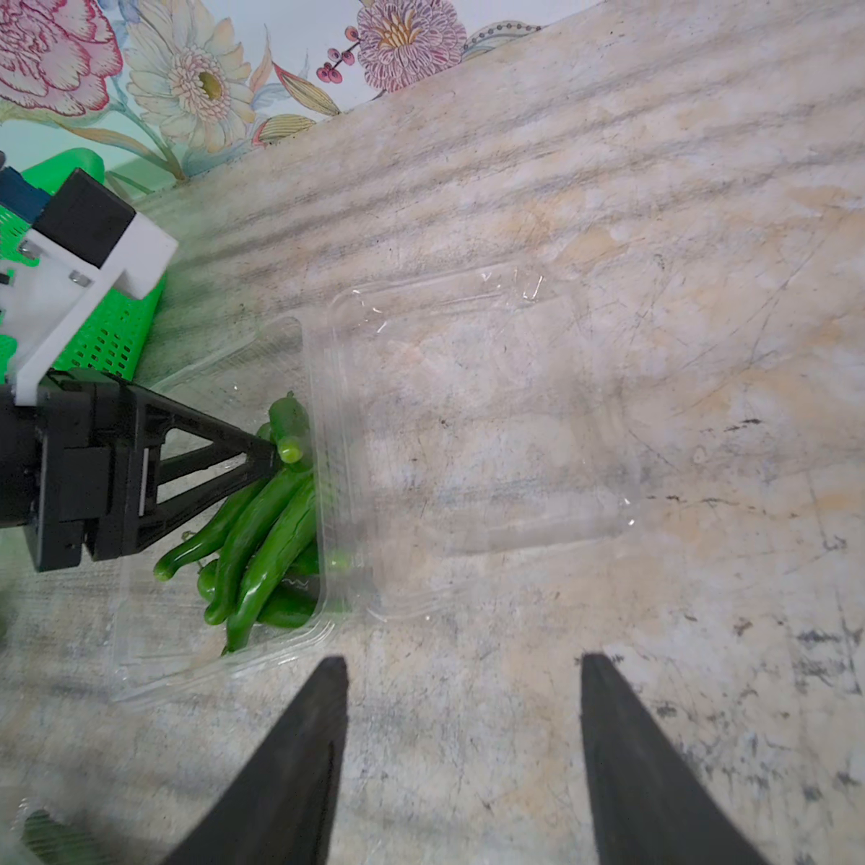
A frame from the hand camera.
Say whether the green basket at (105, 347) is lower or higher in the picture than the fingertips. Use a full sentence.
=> The green basket at (105, 347) is higher in the picture.
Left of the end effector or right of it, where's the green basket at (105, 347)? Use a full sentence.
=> With respect to the fingers, the green basket is located on the left.
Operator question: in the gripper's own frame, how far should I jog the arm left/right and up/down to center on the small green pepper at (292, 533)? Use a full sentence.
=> The alignment correction needed for the small green pepper at (292, 533) in the gripper's own frame is 8.7 centimetres left and 7.2 centimetres down.
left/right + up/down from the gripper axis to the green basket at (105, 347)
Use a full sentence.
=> To line the gripper up with the green basket at (105, 347) in its own frame, it should move 28.2 centimetres left and 3.8 centimetres down.
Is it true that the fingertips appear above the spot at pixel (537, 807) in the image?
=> Yes.
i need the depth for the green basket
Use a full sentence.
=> The green basket is at a depth of 37.9 centimetres.
